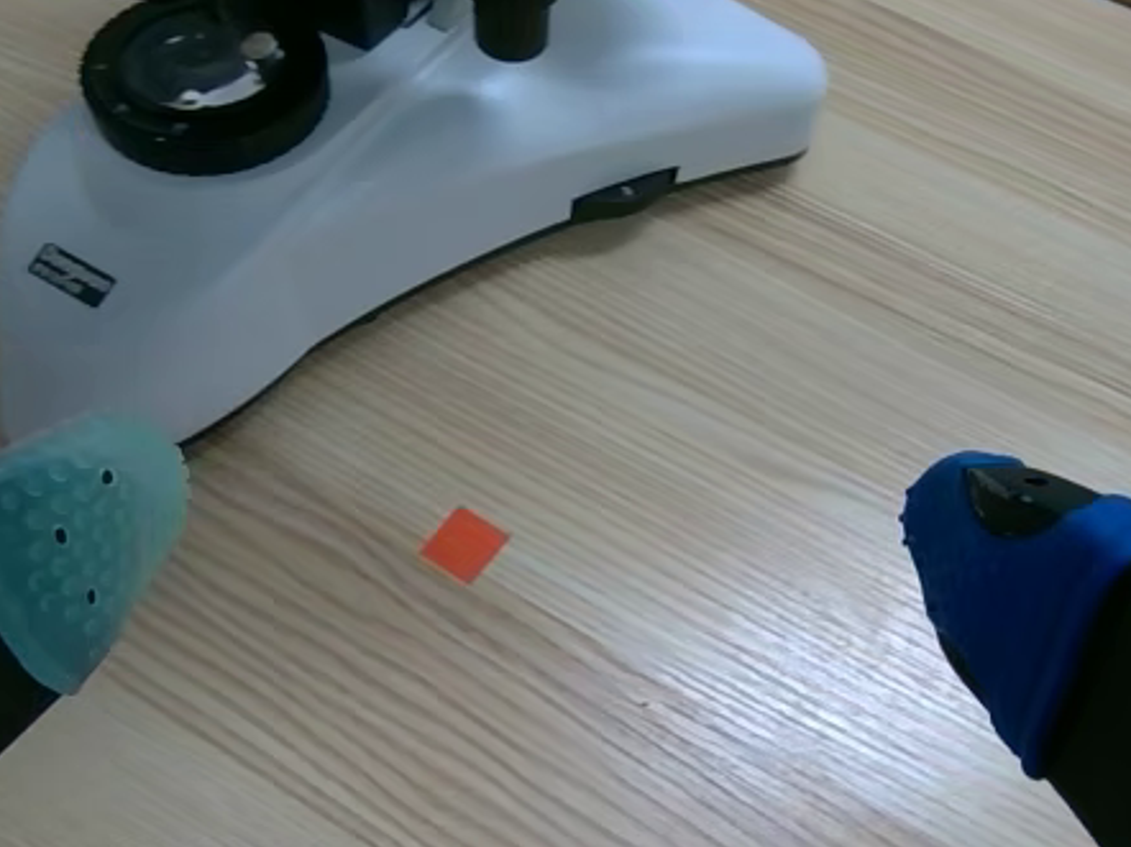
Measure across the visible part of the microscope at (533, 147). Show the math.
Actual span ~ 26.3 cm
Edges: (31, 147), (807, 147)
Span in the image = 807 - 31 = 776 px
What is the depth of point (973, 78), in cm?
43.8
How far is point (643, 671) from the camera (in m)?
0.286
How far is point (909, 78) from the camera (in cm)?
43.4
